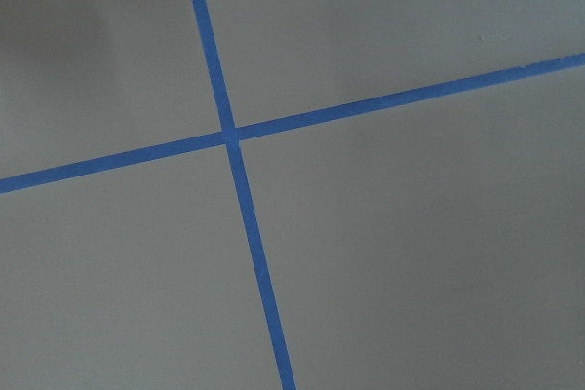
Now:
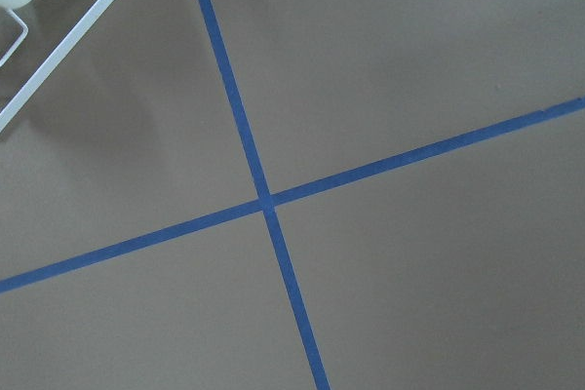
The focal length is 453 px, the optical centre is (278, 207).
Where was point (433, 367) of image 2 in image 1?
[390, 320]
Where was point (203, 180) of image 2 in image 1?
[161, 105]
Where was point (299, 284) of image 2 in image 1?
[259, 226]
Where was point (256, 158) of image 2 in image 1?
[223, 86]
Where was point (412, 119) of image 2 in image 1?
[392, 61]
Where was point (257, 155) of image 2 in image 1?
[224, 83]
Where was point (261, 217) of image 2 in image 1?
[223, 152]
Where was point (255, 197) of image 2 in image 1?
[219, 129]
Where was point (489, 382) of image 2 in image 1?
[444, 338]
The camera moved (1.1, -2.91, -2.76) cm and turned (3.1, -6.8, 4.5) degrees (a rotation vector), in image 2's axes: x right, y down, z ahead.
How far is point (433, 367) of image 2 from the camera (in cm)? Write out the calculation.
Same point in image 1: (390, 320)
Lens distortion: small
Without the rotation = (390, 320) rotated by (-3.1, 6.8, -4.5) degrees = (461, 340)
Parallax in x = 461 − 433 = 28 px
Pixels from centre = 461 − 278 = 183 px
Depth = (focal length × move right − pixels from centre × move ahead) ÷ parallax = (453 × 1.1 − 183 × (-2.76)) ÷ 28 = (498.3 − (-505.08)) ÷ 28 = 1003.38 ÷ 28 = 35.8 cm
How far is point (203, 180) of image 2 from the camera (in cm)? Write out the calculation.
Same point in image 1: (161, 105)
Lens distortion: small
Without the rotation = (161, 105) rotated by (-3.1, 6.8, -4.5) degrees = (211, 140)
Parallax in y = 140 − 180 = -40 px
Pixels from centre = 140 − 207 = -67 px
Depth = (focal length × move down − pixels from centre × move ahead) ÷ parallax = (453 × (-2.91) − (-67) × (-2.76)) ÷ (-40) = (-1318.23 − 184.92) ÷ (-40) = -1503.15 ÷ (-40) = 37.6 cm
